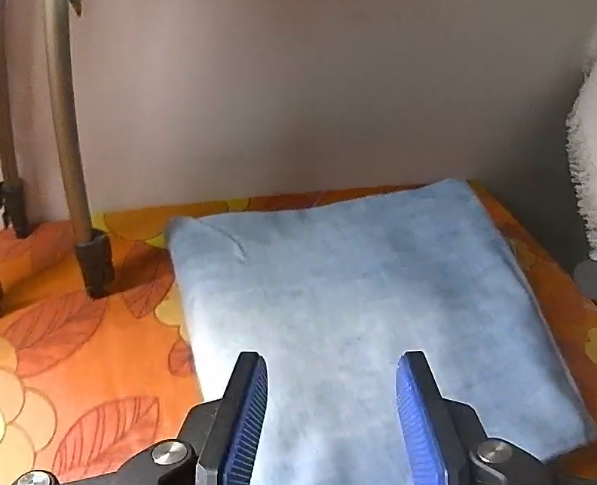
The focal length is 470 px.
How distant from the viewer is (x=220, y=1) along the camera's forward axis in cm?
28.9

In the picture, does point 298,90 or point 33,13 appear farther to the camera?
point 298,90

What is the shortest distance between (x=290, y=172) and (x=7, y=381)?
296 mm

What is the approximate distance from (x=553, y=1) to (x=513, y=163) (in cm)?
21.8

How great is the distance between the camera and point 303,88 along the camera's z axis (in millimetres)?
366

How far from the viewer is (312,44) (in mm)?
340

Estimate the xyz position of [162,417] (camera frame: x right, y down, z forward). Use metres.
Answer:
(-0.081, 0.102, 0.249)

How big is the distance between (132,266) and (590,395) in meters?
0.380

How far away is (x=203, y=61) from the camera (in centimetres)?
31.7

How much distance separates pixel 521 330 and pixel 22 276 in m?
0.354

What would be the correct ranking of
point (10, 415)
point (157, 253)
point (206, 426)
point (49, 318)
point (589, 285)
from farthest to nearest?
1. point (157, 253)
2. point (49, 318)
3. point (10, 415)
4. point (589, 285)
5. point (206, 426)

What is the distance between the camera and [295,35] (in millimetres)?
329

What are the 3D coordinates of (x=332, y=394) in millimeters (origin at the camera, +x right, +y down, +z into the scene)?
(18, 84, 246)

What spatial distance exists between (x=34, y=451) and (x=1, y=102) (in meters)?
0.215

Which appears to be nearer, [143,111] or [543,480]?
[543,480]

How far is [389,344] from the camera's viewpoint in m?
0.275

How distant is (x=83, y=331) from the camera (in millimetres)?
280

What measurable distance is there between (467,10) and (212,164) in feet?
0.878

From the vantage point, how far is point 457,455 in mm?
74

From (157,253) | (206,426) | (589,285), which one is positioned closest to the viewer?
(206,426)

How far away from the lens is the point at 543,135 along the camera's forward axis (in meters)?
0.518

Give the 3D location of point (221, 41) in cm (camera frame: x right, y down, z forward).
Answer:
(-5.7, -14.6, 31.1)
